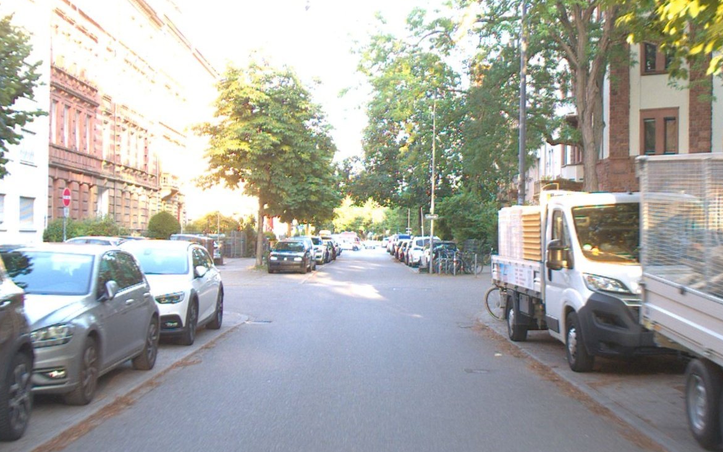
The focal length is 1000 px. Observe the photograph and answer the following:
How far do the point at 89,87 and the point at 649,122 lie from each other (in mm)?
30573

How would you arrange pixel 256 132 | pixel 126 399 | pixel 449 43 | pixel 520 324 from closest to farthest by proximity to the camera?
1. pixel 126 399
2. pixel 520 324
3. pixel 449 43
4. pixel 256 132

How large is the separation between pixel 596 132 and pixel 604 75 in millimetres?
2540

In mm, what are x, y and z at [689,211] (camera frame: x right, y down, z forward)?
(2540, -111, 7663)

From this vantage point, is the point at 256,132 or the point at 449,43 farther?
the point at 256,132

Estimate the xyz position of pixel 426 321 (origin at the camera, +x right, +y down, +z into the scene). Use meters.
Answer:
(1.29, 1.81, 19.73)

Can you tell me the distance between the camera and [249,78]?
4624 centimetres

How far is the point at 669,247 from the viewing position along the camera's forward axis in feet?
26.9

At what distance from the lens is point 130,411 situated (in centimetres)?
928

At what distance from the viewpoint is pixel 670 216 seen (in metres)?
8.23

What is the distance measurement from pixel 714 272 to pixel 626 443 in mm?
1513

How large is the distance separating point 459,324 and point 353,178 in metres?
54.8

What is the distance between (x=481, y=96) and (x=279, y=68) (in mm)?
9937

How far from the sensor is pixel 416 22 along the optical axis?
40.0 m

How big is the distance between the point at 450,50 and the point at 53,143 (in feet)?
62.7

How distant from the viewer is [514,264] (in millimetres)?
15994

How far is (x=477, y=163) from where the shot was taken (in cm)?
4633

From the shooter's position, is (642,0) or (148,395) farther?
(642,0)

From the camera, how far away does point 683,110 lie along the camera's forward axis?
47817 millimetres

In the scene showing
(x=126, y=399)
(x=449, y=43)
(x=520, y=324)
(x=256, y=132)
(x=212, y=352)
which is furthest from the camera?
(x=256, y=132)

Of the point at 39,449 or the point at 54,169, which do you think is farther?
the point at 54,169

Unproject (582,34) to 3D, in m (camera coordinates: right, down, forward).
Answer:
(9.27, -7.62, 41.59)

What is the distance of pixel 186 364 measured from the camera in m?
12.8
